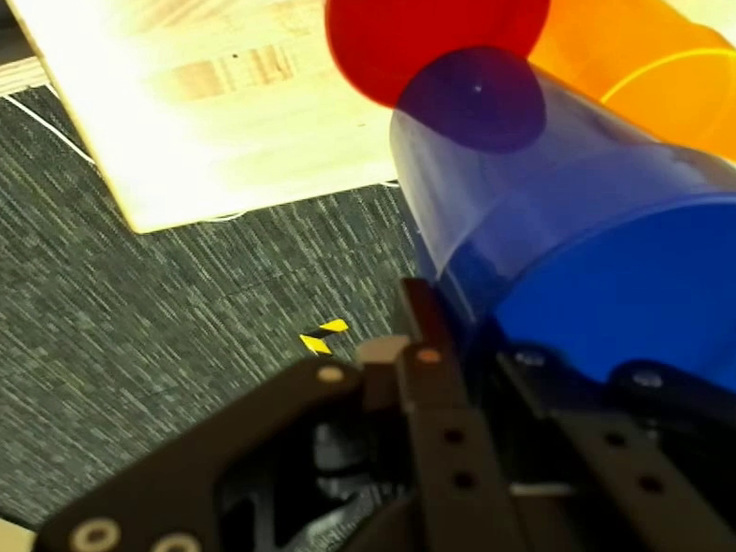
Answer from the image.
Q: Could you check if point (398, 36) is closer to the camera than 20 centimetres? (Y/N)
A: N
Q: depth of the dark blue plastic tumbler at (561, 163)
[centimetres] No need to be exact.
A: 15 centimetres
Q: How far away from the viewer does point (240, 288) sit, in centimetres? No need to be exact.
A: 199 centimetres
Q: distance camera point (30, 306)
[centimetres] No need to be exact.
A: 194 centimetres
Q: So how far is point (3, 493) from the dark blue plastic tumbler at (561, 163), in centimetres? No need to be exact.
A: 302 centimetres
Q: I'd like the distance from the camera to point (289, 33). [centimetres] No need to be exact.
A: 42 centimetres
